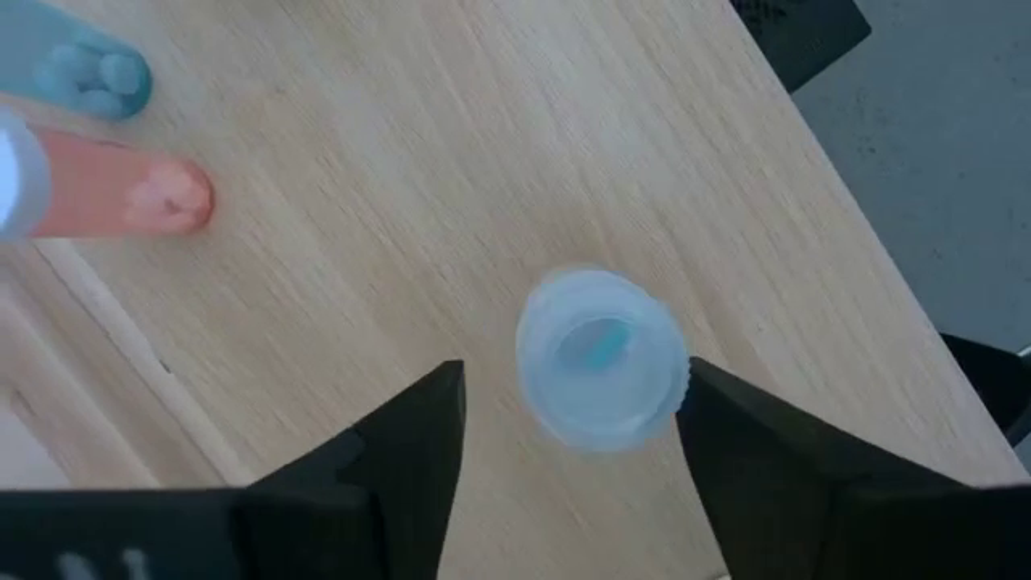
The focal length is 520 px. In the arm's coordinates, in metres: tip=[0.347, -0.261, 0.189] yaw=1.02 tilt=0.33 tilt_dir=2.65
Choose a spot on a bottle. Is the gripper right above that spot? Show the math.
Bottle: at (600, 337)
Where the gripper would land: (574, 382)
Offset right in the image ≈ 0.004 m
Offset up in the image ≈ 0.011 m
Image right, in the arm's axes = (cos(yaw), sin(yaw)) = (cos(1.02), sin(1.02)) = (0.523, 0.852)
Image up, in the arm's axes = (-sin(yaw), cos(yaw)) = (-0.852, 0.523)
Move = offset right × image right + offset up × image up = 0.004 × (0.523, 0.852) + 0.011 × (-0.852, 0.523) = (-0.007, 0.009) m
Goal = tip + move = (0.347, -0.261) + (-0.007, 0.009) = (0.340, -0.252) m
Length of the move = √((-0.007)² + 0.009²) = 0.011 m
Lined up (within 0.02 m)? 0.011 < 0.02, so yes
